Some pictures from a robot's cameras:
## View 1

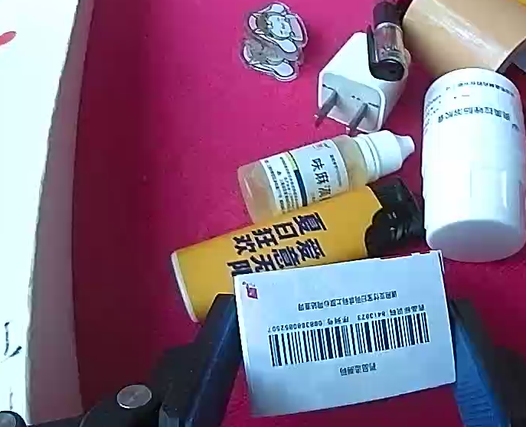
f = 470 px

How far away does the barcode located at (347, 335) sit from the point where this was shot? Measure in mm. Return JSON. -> {"value_mm": 94}
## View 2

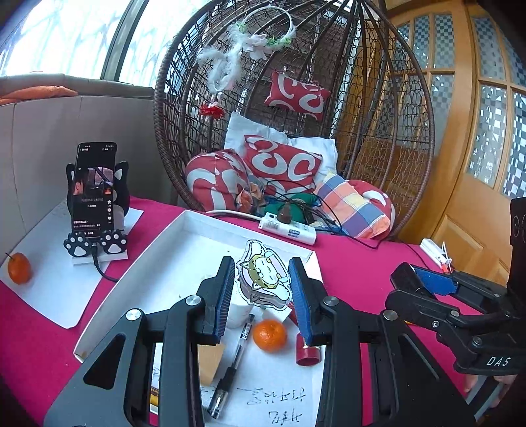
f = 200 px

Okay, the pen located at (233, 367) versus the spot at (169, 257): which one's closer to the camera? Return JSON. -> {"value": "pen located at (233, 367)"}
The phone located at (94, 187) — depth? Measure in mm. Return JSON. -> {"value_mm": 224}
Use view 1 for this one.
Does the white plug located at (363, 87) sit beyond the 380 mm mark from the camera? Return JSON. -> {"value": false}
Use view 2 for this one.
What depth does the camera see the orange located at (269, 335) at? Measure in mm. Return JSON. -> {"value_mm": 196}
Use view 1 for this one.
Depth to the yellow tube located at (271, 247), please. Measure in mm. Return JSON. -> {"value_mm": 139}
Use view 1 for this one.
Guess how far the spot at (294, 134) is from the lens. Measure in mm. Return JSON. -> {"value_mm": 179}
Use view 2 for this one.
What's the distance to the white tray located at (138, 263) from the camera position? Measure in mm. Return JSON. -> {"value_mm": 216}
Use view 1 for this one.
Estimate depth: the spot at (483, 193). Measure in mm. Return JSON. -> {"value_mm": 121}
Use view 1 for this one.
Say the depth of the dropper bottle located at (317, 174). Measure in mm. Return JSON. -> {"value_mm": 146}
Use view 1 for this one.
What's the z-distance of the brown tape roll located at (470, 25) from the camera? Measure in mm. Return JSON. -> {"value_mm": 152}
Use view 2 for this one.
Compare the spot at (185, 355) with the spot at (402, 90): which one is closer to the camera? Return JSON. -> {"value": "spot at (185, 355)"}
